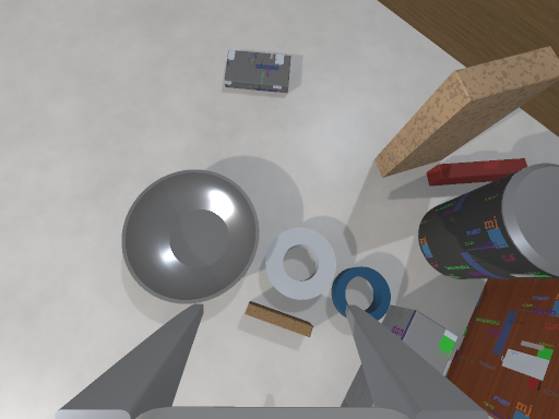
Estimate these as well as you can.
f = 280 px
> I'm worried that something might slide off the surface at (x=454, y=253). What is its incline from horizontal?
90 deg
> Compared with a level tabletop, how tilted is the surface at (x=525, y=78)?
2 deg
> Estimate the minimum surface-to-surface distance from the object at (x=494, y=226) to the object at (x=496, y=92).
4.4cm
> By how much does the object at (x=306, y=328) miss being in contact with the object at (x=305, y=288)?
1.5cm
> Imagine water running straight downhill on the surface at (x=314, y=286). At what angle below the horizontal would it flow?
0 deg
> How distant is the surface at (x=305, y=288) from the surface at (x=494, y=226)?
14.4cm
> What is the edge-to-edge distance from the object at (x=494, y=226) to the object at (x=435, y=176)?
2.0cm
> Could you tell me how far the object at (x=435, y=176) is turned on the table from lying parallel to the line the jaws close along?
6 deg
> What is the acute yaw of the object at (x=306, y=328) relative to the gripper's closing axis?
18 deg
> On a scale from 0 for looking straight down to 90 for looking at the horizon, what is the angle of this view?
14 deg
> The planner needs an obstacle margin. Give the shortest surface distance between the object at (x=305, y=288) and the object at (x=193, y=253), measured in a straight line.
1.1cm
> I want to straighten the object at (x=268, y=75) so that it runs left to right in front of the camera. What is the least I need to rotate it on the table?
4 deg
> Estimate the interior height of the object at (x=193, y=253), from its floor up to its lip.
2.9cm
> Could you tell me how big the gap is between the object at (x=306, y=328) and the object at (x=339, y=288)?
2.7cm
